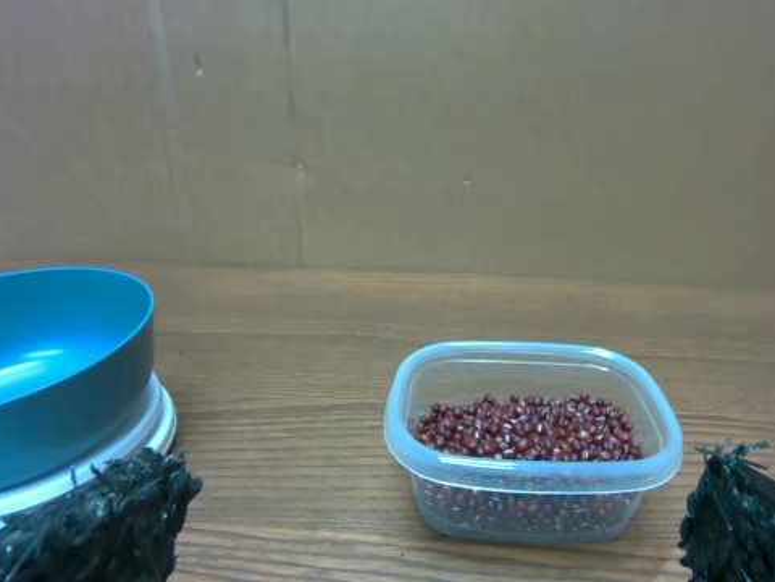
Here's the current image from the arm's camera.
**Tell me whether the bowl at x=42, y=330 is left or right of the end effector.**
left

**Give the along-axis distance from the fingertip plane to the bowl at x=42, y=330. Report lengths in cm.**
24.6

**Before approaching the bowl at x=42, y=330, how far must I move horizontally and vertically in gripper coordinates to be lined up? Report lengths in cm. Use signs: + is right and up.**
-28.6, -10.7

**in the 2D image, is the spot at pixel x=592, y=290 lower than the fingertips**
no

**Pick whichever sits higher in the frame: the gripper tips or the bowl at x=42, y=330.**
the bowl at x=42, y=330

